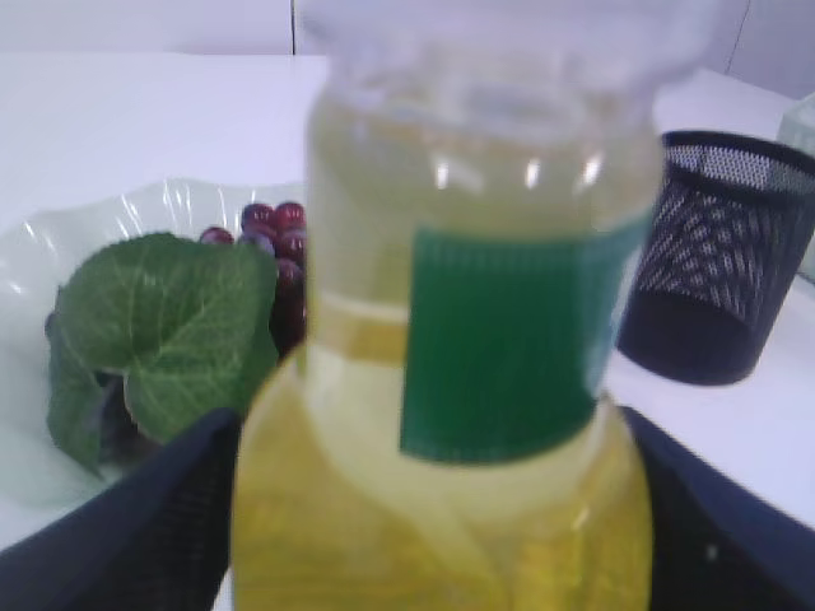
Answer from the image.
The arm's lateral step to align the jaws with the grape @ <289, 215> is 58 millimetres left.
